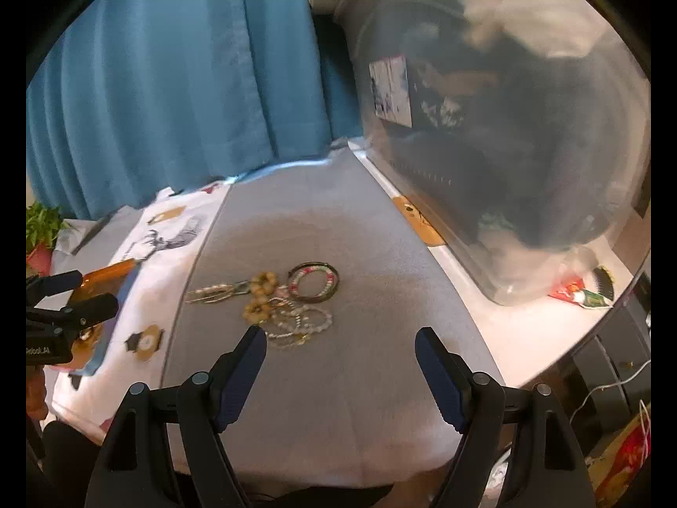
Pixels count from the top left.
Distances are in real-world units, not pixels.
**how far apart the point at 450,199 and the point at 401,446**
Looks like 27.2 centimetres.

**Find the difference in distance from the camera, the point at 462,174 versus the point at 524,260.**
It's 3.1 centimetres farther away.

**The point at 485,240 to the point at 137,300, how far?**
approx 50.0 centimetres

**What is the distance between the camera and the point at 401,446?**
It's about 14.5 centimetres away.

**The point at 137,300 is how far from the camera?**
Looks like 28.5 centimetres.

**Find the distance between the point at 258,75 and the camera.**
42.5 centimetres.

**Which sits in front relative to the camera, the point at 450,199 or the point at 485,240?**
the point at 485,240

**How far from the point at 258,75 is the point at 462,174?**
I get 52.8 centimetres.

